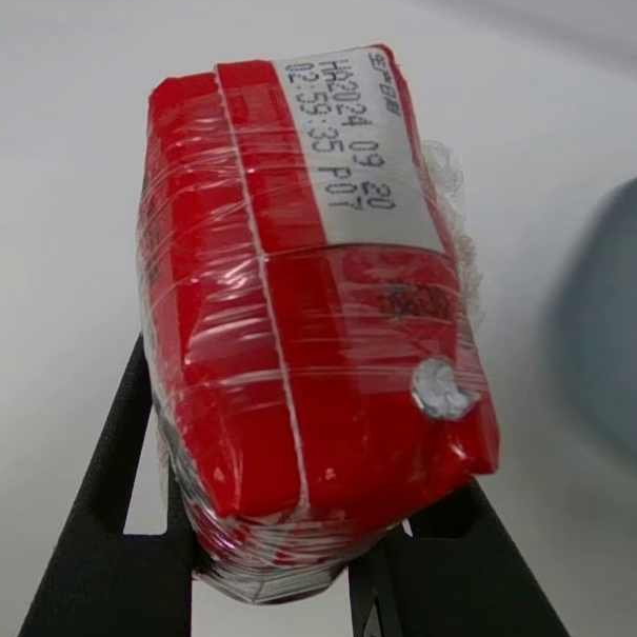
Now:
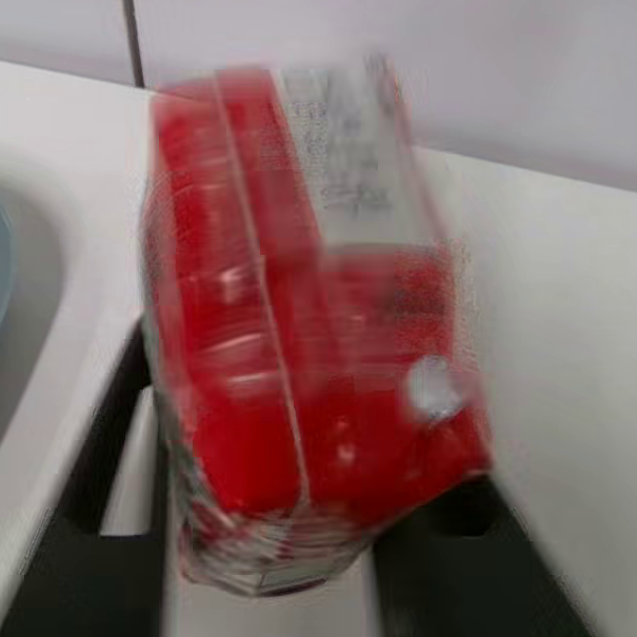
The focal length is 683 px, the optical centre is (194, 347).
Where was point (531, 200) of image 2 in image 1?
out of view
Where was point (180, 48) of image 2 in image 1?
out of view
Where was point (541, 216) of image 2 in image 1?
out of view
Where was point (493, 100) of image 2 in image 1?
out of view
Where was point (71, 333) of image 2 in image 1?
out of view
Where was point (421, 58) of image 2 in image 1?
out of view
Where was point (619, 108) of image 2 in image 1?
out of view
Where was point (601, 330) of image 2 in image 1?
out of view
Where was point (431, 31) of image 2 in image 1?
out of view
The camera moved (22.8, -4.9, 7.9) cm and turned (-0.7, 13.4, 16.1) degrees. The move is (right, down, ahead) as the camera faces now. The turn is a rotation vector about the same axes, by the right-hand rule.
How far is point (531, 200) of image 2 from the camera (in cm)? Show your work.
Same point in image 1: out of view, so can't triangulate
Depth by eye: about 23.4 cm
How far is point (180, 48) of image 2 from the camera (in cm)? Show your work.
Same point in image 1: out of view, so can't triangulate
Depth by eye: about 25.1 cm
